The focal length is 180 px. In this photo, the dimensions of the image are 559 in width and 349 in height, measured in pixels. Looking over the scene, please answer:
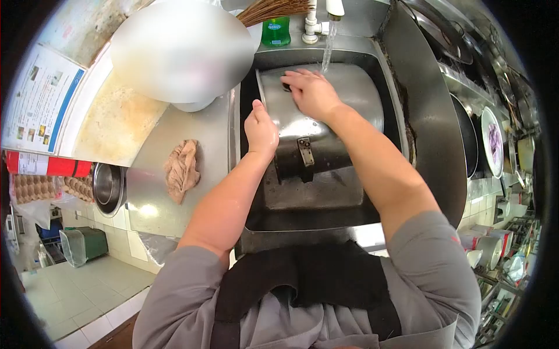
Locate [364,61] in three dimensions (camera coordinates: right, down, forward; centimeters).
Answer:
(28.7, -37.3, 42.2)

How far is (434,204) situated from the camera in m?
0.18

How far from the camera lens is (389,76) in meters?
0.39

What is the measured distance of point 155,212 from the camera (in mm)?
433

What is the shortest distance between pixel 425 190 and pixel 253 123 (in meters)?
0.33

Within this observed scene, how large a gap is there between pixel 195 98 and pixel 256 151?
228mm

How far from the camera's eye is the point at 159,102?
16.10 inches

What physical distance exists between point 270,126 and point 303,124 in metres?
0.09

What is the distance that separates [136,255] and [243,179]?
6.130 feet

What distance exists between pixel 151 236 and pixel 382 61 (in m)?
1.34

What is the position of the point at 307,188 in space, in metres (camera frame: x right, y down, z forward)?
(0.137, 0.039, 0.715)

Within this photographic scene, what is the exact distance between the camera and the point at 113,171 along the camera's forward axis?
1.645 ft

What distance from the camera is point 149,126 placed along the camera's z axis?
43.3 cm

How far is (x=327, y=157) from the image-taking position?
43.7cm

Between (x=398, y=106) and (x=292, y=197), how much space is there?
0.52 metres

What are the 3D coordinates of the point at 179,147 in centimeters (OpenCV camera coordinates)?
(-24.6, -8.2, 42.0)

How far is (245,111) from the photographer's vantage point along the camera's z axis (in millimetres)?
441

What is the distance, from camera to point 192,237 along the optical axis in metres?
0.27
